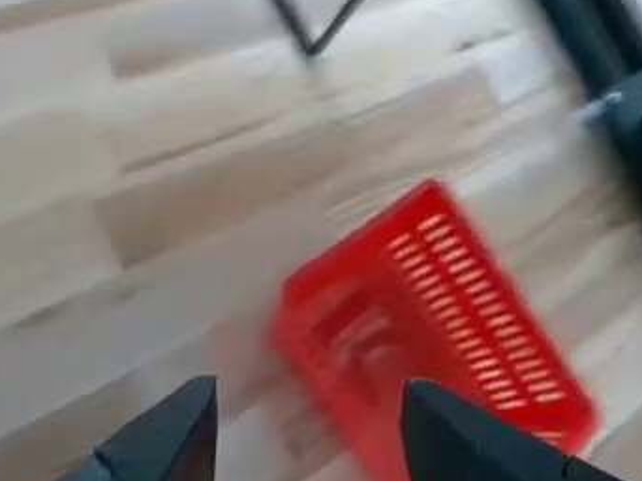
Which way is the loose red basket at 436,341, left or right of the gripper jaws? right
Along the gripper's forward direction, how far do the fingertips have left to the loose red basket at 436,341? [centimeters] 22.2
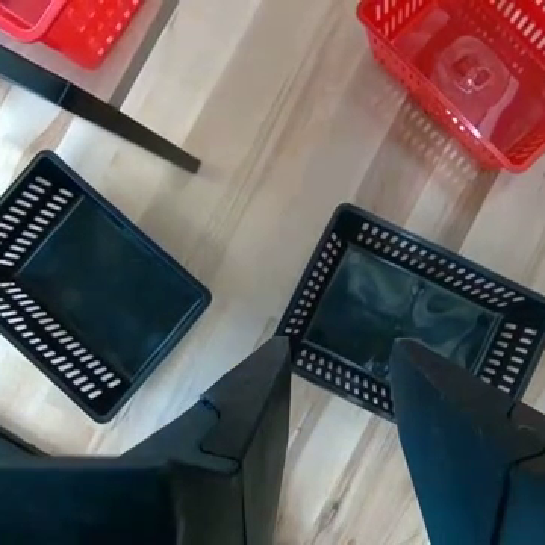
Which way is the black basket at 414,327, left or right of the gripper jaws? right
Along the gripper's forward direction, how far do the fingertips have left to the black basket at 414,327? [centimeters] 23.5
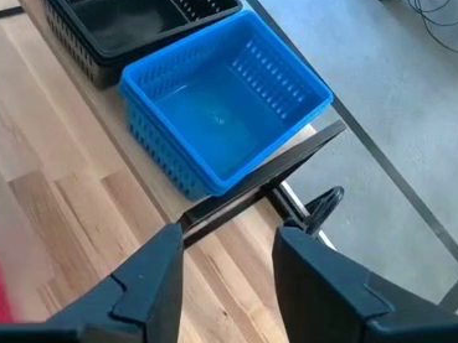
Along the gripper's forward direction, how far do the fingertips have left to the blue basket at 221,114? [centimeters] 26.8
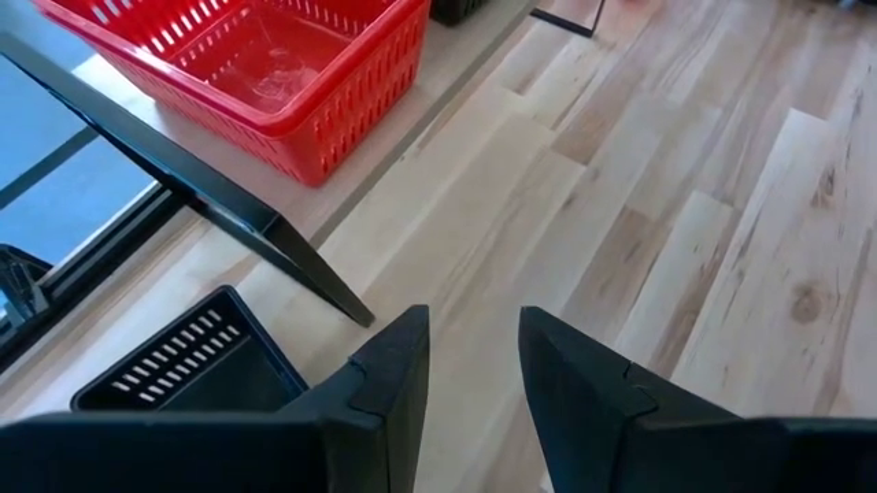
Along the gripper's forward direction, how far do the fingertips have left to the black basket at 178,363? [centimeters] 16.3
